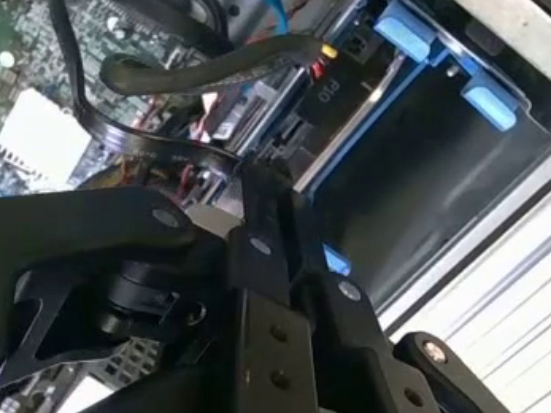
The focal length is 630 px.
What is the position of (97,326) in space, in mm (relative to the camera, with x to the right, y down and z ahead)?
(-30, 20, 104)

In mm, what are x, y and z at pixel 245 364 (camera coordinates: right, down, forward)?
(-4, 21, 83)

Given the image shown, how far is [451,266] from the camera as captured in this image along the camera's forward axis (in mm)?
193

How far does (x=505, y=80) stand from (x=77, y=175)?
0.827ft

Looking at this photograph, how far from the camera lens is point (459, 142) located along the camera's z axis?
0.23 meters

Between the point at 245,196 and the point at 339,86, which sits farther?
the point at 339,86

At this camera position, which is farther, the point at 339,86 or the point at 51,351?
the point at 339,86

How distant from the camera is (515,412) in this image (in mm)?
418

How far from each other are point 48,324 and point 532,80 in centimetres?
14.6

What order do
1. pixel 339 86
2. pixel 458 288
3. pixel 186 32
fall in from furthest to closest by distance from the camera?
pixel 458 288
pixel 186 32
pixel 339 86

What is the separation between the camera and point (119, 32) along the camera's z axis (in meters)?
0.32

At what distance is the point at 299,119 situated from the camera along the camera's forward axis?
195mm

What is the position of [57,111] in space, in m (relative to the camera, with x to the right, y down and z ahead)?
(-0.120, -0.052, 0.343)

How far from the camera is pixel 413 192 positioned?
0.804 ft

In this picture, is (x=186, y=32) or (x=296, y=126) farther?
(x=186, y=32)

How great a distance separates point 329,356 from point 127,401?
0.04 m

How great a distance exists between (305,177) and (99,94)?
17.7cm

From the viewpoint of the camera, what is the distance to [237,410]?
2.94 inches

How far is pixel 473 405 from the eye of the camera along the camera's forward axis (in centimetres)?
10.7

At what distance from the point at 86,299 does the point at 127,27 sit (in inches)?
9.66

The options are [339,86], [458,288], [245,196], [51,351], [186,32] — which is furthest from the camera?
[458,288]

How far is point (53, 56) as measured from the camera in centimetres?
33.3
